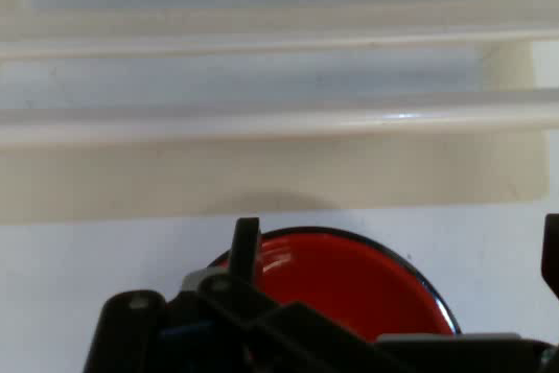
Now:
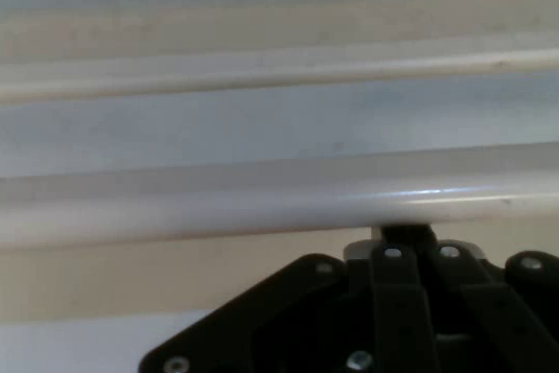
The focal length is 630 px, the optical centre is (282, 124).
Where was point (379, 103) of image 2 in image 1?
[332, 81]
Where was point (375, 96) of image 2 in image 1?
[329, 76]
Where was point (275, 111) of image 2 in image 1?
[256, 84]
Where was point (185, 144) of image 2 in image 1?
[190, 105]
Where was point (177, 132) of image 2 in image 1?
[184, 96]
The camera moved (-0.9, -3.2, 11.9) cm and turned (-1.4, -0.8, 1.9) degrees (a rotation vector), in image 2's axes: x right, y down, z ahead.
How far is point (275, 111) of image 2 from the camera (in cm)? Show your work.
Match in image 1: (256, 84)
Lens distortion: small
Without the rotation = (256, 84) rotated by (1.4, 0.8, -1.9) degrees = (263, 69)
Disparity in y = 69 − 111 = -42 px
Pixels from centre = 69 − 124 = -55 px
Depth = (focal length × move down − pixels from centre × move ahead) ÷ disparity = (630 × (-3.2) − (-55) × 11.9) ÷ (-42) = (-2016 − (-654.5)) ÷ (-42) = -1361.5 ÷ (-42) = 32.4 cm
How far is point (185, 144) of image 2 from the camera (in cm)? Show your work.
Match in image 1: (190, 105)
Lens distortion: small
Without the rotation = (190, 105) rotated by (1.4, 0.8, -1.9) degrees = (198, 93)
Disparity in y = 93 − 144 = -51 px
Pixels from centre = 93 − 124 = -31 px
Depth = (focal length × move down − pixels from centre × move ahead) ÷ disparity = (630 × (-3.2) − (-31) × 11.9) ÷ (-51) = (-2016 − (-368.9)) ÷ (-51) = -1647.1 ÷ (-51) = 32.3 cm
